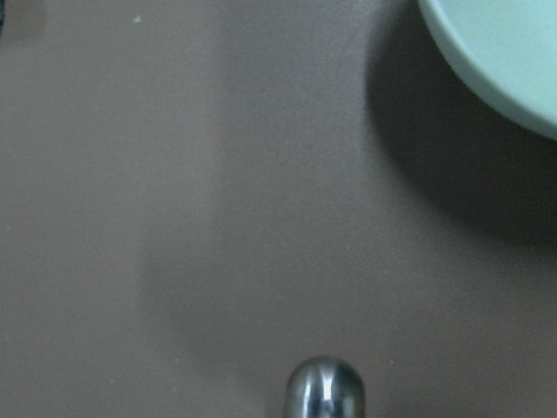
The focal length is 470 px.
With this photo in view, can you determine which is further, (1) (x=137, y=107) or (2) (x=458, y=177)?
(1) (x=137, y=107)

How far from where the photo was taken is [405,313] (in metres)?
0.171

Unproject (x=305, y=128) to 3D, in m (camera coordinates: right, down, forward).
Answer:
(0.011, -0.031, 0.181)

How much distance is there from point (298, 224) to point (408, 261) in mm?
43

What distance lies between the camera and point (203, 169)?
0.611 ft

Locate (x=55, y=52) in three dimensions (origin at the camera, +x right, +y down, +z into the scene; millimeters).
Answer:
(-93, -65, 199)

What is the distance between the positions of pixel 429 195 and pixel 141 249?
0.371 ft

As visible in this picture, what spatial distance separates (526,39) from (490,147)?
3.8 centimetres

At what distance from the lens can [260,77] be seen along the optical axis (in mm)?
185

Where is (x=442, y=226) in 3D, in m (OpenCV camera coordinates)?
(0.060, 0.007, 0.171)

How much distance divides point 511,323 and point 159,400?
13.5 cm

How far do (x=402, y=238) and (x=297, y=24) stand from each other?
9.1 cm

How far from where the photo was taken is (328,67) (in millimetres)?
181

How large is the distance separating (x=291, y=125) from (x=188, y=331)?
0.089 meters

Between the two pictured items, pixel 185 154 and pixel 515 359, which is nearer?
pixel 515 359

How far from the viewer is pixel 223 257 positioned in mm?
183

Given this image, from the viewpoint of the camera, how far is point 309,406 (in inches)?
4.92

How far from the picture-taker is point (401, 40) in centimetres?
17.8

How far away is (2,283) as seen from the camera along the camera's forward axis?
19.6 cm

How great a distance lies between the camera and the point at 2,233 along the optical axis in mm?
198

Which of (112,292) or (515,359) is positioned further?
(112,292)
